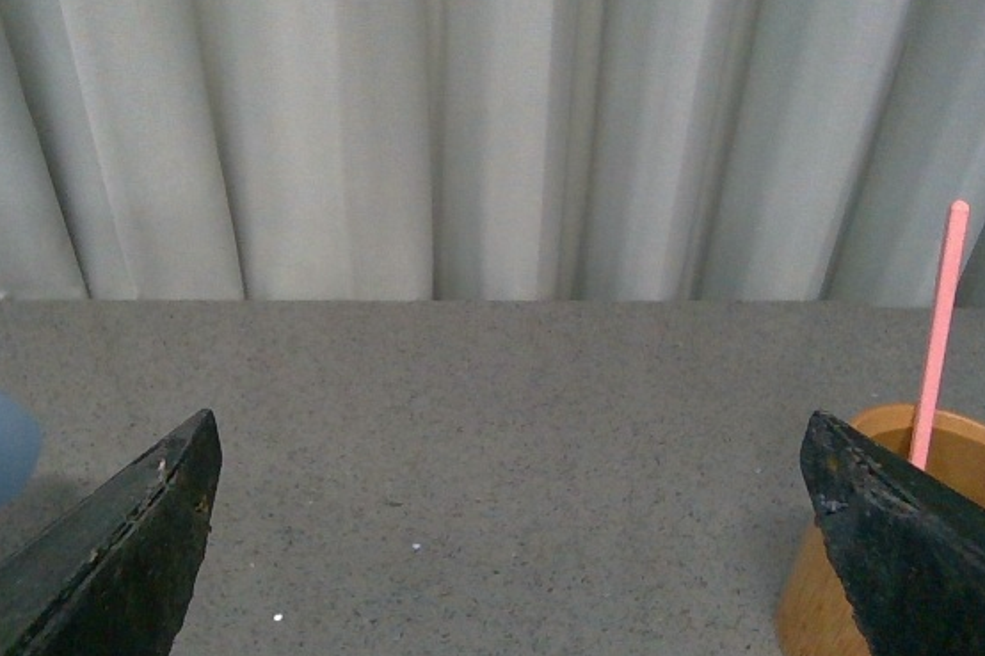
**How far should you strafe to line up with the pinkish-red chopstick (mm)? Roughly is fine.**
226 millimetres right.

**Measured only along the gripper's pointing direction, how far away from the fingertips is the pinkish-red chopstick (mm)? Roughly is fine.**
211 millimetres.

